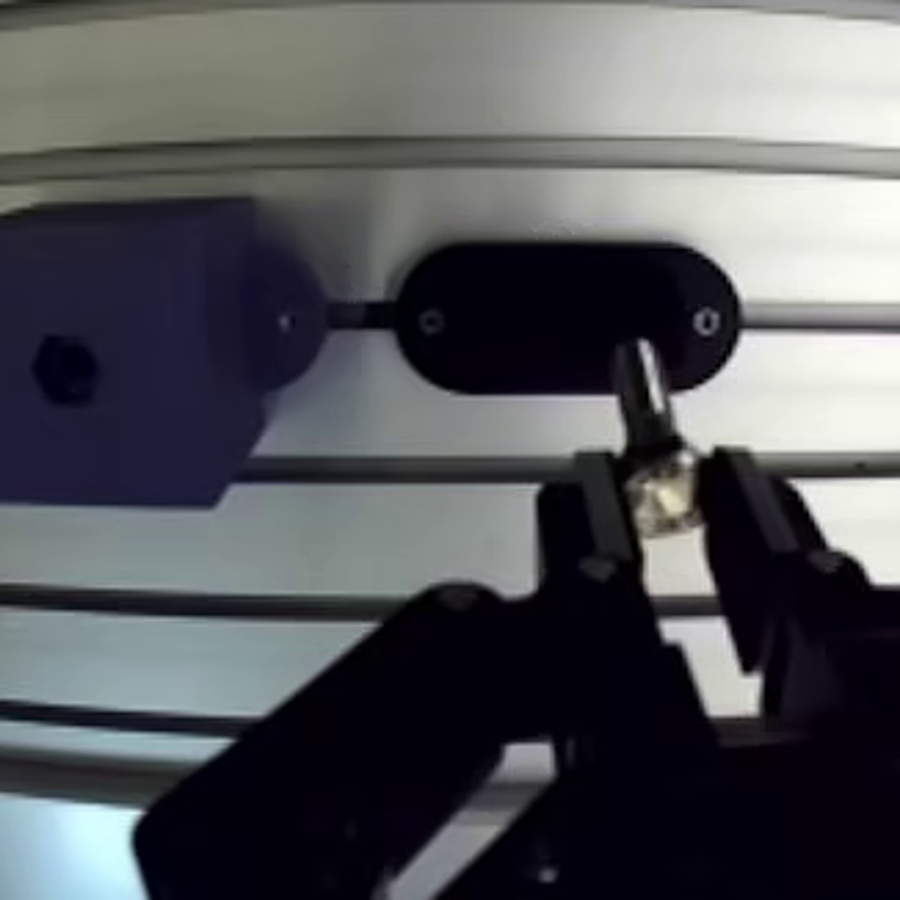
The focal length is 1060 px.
> For this image, determine the depth of the blue block.
Roughly 26 cm from the viewpoint.
> Can you tell whether the black oval holder is broader than 10 cm?
No
> What distance separates the black oval holder from the camera?
Maybe 31 cm.
